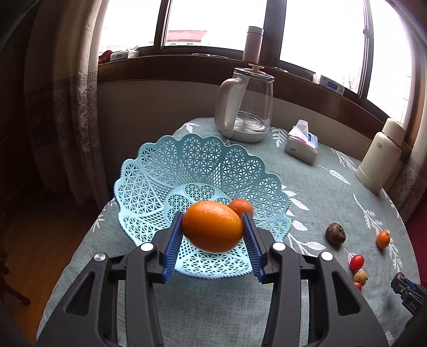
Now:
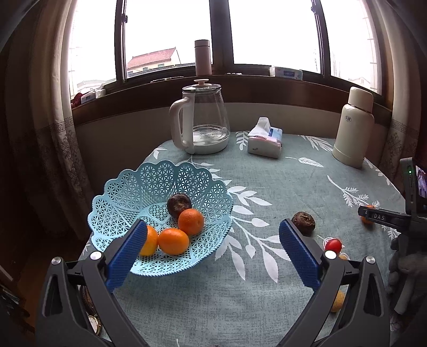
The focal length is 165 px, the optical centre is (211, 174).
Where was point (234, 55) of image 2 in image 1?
[280, 51]
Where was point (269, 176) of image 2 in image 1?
[306, 181]
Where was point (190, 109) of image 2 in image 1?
[240, 92]
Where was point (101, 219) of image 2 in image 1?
[128, 190]
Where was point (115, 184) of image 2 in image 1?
[152, 149]
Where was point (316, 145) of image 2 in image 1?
[342, 162]
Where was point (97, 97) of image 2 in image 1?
[129, 57]
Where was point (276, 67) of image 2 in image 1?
[322, 76]
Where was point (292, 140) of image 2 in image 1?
[323, 150]
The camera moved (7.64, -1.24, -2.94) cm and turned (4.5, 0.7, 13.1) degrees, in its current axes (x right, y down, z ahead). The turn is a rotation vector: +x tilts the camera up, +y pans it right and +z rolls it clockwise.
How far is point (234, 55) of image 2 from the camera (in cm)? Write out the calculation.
Same point in image 1: (280, 51)
Lens distortion: too large to triangulate
Estimated depth ~ 61.7 cm
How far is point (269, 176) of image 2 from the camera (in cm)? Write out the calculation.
Same point in image 1: (306, 181)
Lens distortion: too large to triangulate
Estimated depth ~ 34.8 cm
